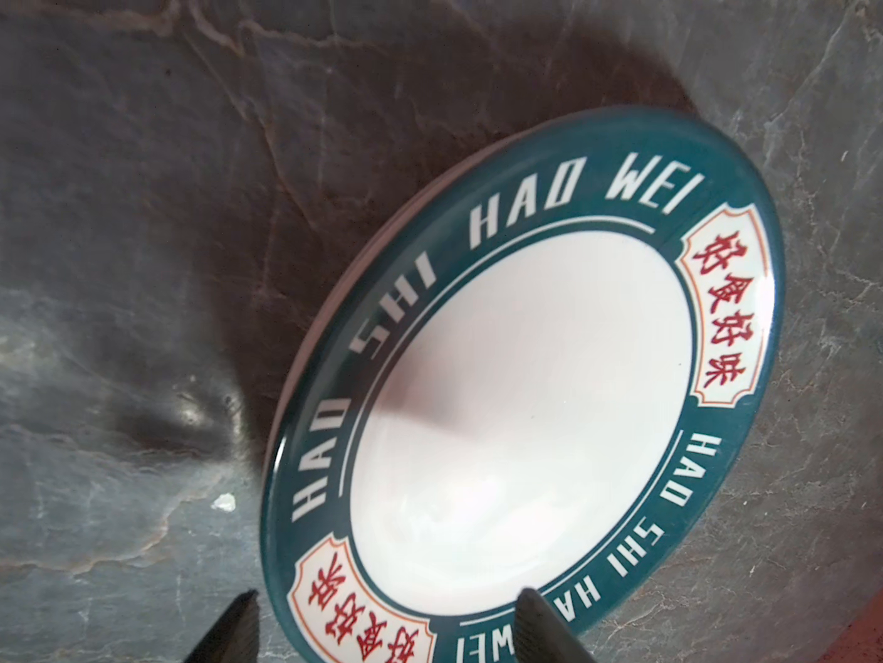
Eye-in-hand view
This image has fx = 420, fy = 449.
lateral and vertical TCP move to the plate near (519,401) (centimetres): right by 4.1, up by 2.0
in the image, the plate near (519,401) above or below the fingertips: above
